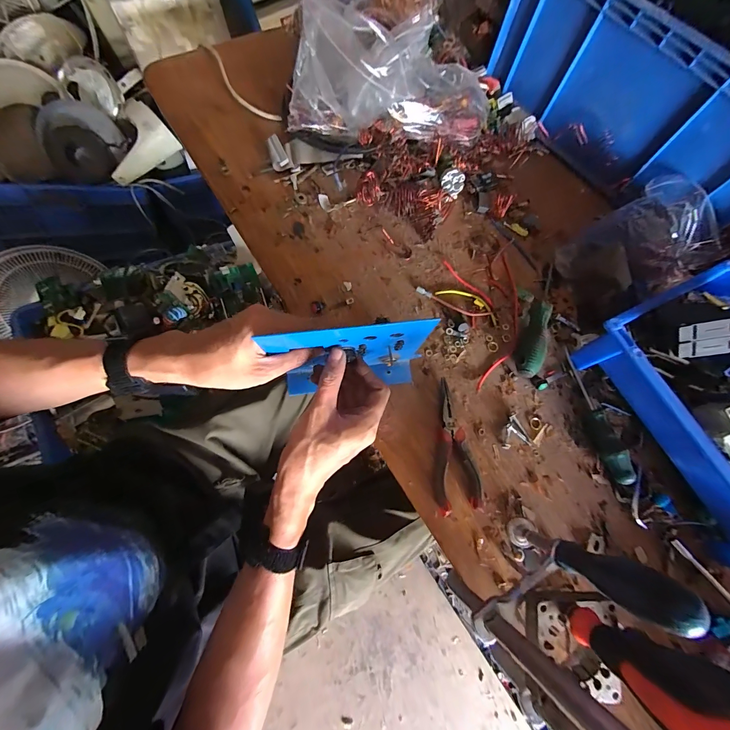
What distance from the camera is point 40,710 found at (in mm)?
193

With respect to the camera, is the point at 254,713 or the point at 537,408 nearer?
the point at 254,713

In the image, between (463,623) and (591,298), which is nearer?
(591,298)

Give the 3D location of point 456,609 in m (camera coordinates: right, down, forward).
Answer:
(0.275, 0.729, 0.963)

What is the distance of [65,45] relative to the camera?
0.846 metres

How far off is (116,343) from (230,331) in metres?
0.110

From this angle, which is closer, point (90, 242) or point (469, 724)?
point (469, 724)

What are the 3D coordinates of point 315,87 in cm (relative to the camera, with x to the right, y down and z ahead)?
(-6.8, -38.6, 44.9)

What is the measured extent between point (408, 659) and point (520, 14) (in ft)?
4.609

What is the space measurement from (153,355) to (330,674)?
1.006 m

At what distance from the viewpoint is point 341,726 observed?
2.701 ft

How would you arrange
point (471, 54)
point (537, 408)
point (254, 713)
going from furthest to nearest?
1. point (471, 54)
2. point (537, 408)
3. point (254, 713)

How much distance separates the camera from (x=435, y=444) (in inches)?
15.31

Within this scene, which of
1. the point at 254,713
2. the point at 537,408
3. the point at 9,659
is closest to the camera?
the point at 9,659

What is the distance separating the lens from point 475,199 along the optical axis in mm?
521

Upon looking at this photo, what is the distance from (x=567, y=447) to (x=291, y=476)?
33.7cm

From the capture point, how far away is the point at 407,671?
87.1cm

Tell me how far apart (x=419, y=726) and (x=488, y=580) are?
2.798 ft

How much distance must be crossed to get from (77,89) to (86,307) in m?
0.719

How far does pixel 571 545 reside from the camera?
28.3 centimetres

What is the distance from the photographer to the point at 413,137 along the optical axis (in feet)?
1.643

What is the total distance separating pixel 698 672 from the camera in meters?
0.206

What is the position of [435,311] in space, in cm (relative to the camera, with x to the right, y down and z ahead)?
(9.9, -7.4, 45.0)
